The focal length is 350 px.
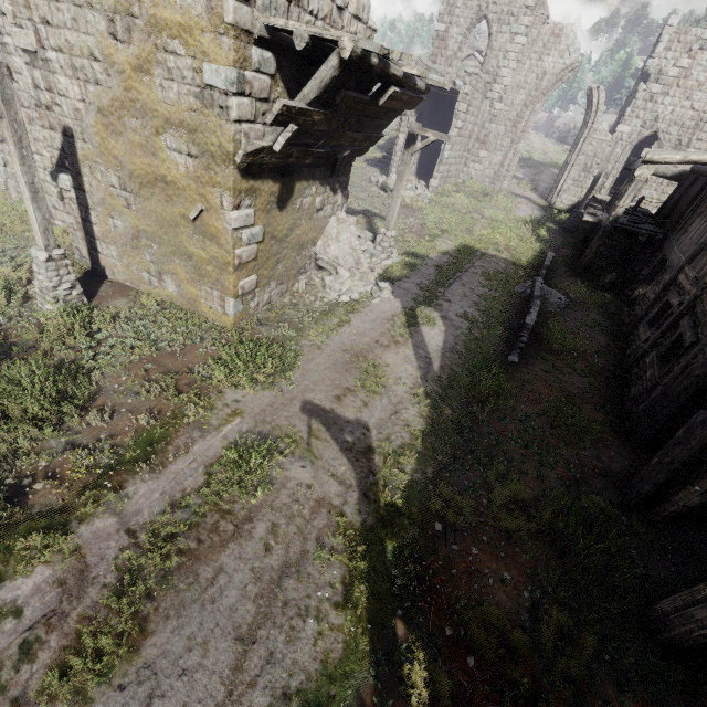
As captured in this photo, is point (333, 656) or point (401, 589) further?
point (401, 589)

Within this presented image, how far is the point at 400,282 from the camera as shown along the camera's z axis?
12.8 metres

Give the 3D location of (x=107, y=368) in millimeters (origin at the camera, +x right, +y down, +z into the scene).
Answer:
(-5389, 327, 7750)

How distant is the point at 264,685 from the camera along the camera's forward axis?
4.09m

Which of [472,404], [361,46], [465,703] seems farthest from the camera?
[472,404]

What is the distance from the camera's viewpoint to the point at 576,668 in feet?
15.5

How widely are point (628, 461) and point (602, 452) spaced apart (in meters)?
0.55

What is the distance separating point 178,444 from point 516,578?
615 cm

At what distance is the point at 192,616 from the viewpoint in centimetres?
448

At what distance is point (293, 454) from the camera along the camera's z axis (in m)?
6.62

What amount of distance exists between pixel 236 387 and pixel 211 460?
1.74m

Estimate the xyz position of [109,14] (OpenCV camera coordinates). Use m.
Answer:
(-4.66, -6.48, 6.76)

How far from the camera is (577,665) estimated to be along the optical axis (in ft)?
15.6

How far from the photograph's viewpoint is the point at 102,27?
6945mm

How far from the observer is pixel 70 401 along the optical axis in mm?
7109

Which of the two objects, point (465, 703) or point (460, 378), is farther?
point (460, 378)

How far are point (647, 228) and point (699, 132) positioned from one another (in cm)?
1179

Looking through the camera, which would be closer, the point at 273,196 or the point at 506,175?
the point at 273,196

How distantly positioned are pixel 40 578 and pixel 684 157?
815 inches

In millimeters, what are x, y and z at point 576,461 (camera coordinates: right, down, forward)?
(4897, 2370, 7777)

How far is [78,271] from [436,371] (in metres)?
11.0

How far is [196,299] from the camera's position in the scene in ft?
30.9

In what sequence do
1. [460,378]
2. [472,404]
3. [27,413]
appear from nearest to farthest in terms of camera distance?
[27,413] < [472,404] < [460,378]
